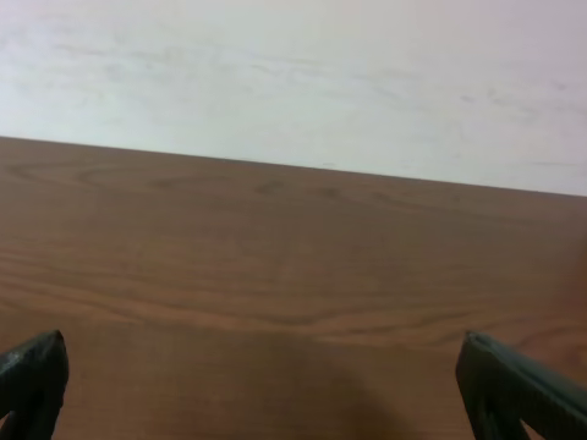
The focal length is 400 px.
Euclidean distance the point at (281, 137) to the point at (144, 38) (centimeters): 23.3
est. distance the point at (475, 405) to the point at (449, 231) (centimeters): 44.3
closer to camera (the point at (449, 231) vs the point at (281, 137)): point at (449, 231)
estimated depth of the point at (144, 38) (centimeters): 51.8
